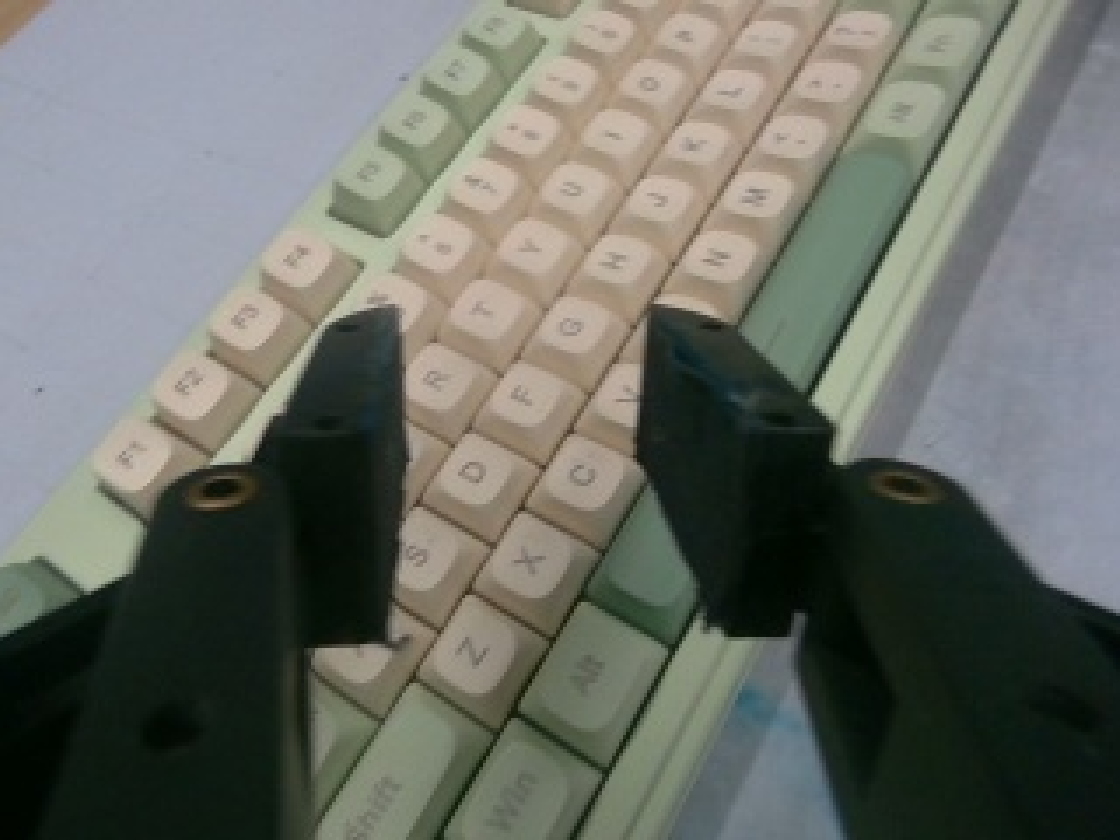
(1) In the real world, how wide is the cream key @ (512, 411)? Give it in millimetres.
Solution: Looks like 17 millimetres.
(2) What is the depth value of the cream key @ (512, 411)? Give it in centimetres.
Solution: The camera is 15.1 centimetres from the cream key @ (512, 411).
